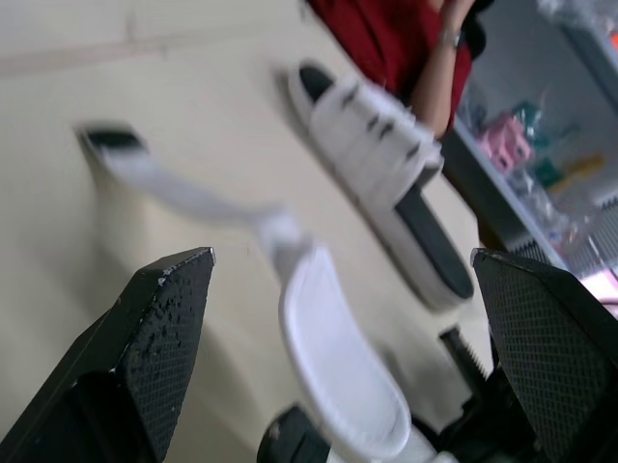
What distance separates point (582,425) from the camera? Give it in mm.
62
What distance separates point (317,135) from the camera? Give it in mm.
319
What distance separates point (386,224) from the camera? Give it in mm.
324
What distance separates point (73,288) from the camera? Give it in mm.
127
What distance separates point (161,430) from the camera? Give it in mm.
67
